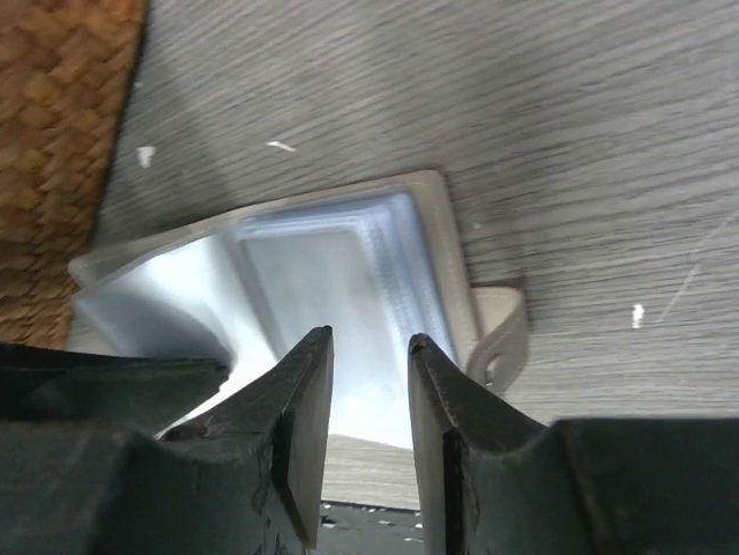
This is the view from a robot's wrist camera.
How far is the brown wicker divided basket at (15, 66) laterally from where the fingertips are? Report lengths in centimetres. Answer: left 10.7 centimeters
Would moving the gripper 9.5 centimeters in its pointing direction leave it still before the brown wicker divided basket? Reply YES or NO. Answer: NO
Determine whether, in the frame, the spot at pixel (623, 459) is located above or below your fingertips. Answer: below
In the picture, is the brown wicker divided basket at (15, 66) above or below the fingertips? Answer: above
